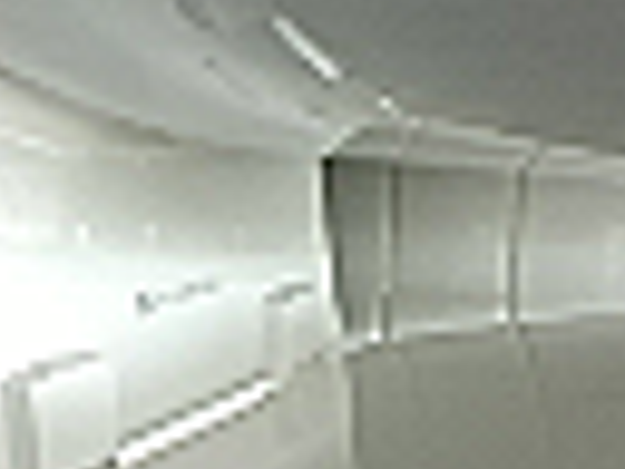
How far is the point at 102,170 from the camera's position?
1.035 ft

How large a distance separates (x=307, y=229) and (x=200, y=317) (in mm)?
101

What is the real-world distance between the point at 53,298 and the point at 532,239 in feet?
1.113

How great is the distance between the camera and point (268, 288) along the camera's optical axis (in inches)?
16.30

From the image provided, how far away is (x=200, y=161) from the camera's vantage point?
14.52 inches

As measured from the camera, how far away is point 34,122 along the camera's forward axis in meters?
0.287

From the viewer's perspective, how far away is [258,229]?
1.331 feet

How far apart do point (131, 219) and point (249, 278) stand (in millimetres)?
83

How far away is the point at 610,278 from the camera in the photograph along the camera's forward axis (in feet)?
1.761

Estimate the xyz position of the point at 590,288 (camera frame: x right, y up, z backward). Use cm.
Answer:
(17.4, -3.4, -54.0)

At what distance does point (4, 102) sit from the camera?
0.276 meters

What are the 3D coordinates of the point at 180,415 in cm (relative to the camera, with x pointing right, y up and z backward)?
(-5.3, -7.4, -35.3)

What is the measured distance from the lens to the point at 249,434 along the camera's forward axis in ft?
1.313

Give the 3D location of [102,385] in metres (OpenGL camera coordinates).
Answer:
(-0.075, -0.055, -0.313)

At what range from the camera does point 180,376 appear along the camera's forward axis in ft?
1.158
